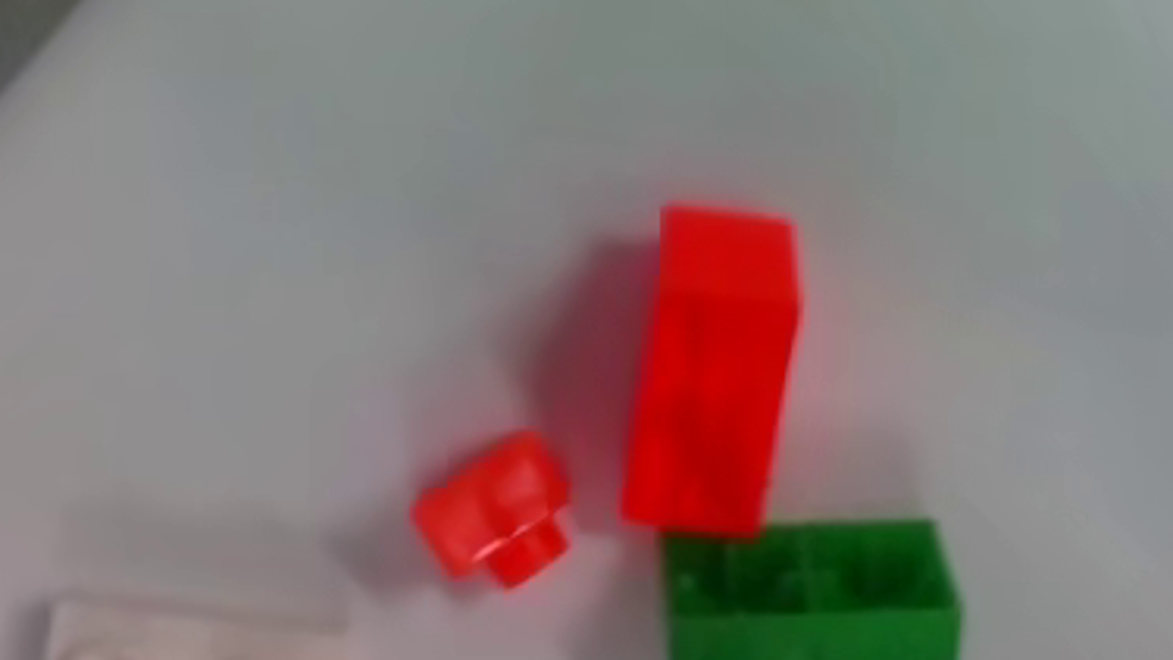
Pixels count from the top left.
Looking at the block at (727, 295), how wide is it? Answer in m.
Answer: ~0.015 m
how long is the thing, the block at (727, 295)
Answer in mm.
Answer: ~35 mm
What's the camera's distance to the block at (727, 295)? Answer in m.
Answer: ~0.203 m
